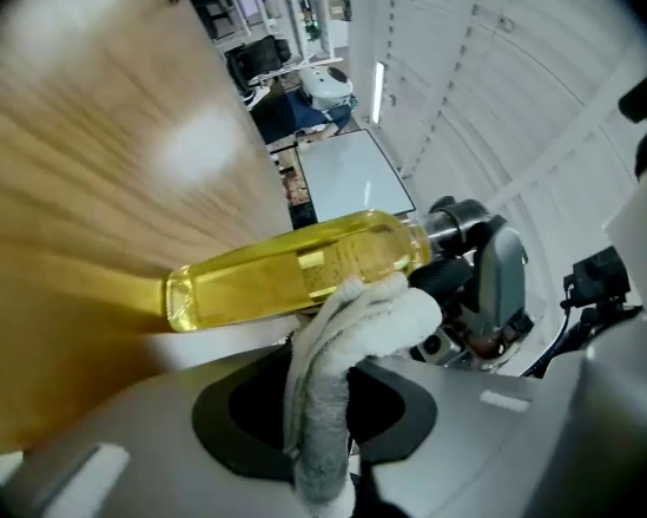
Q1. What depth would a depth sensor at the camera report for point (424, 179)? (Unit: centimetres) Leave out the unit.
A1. 293

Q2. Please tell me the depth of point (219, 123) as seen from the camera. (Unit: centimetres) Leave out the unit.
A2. 23

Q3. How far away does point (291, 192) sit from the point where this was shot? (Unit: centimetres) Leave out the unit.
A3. 301

